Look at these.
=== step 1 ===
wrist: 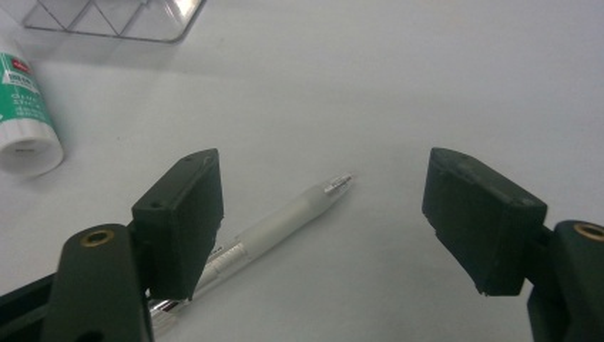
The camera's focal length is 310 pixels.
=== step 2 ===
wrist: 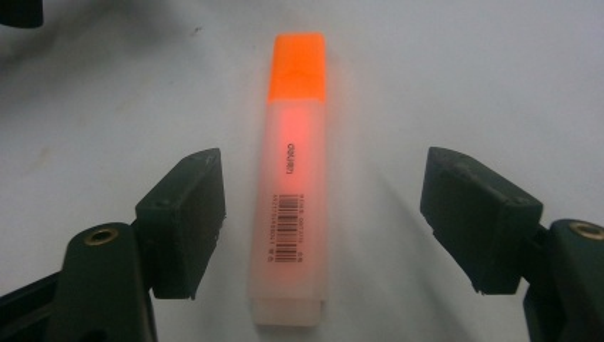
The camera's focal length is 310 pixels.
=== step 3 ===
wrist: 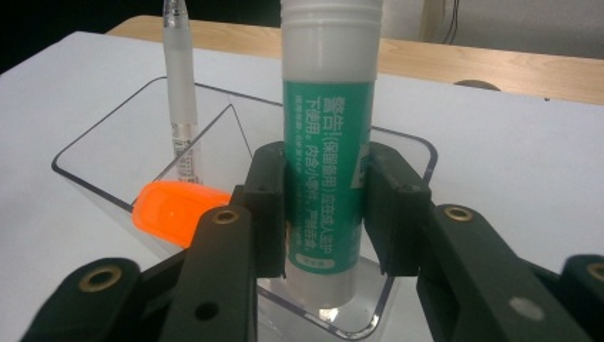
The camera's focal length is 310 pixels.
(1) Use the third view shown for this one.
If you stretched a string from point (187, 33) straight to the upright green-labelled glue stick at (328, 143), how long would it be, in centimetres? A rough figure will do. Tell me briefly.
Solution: Just about 8 cm.
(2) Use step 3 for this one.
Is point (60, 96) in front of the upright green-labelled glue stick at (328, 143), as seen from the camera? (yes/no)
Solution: No.
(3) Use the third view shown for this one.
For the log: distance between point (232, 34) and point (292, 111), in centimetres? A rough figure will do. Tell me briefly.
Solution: Roughly 40 cm in a straight line.
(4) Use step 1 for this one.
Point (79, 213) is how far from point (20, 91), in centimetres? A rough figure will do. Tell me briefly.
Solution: Estimated: 7 cm.
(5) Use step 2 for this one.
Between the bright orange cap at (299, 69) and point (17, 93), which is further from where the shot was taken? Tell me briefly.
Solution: My answer is point (17, 93).
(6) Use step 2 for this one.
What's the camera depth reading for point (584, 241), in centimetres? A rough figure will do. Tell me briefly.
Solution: 6 cm from the camera.
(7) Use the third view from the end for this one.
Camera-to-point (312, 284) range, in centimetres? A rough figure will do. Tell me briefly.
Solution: Depth: 12 cm.
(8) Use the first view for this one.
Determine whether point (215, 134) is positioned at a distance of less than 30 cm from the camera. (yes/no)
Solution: Yes.
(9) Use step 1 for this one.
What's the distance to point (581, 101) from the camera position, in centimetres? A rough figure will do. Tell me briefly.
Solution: I'd estimate 15 cm.
